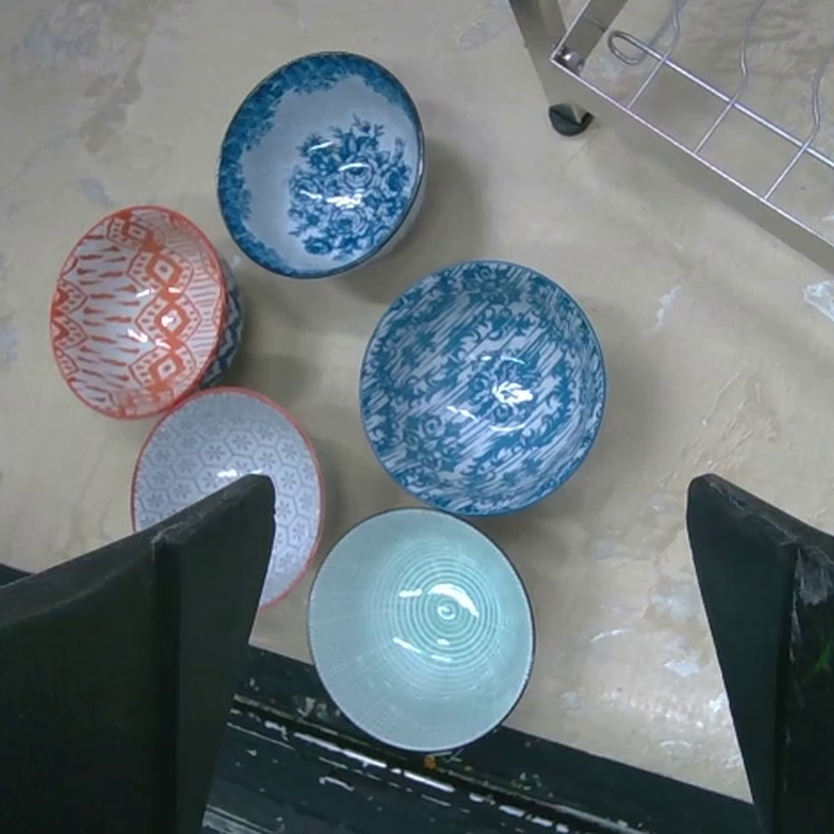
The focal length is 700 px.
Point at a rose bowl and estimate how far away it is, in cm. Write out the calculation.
Position in the image: (323, 160)
Endpoints: (321, 54), (321, 277)
Span in the image = 277 - 54 = 223 px
Physical span ≈ 11.5 cm
Distance from the camera = focal length · physical span / span in the image = 700 · 11.5 / 223 = 36.1 cm
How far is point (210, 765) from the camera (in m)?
0.115
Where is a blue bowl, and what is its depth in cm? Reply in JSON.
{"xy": [483, 387], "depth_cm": 37.0}
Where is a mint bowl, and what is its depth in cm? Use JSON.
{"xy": [421, 627], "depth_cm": 36.6}
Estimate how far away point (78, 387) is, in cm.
38.9
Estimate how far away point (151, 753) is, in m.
0.095
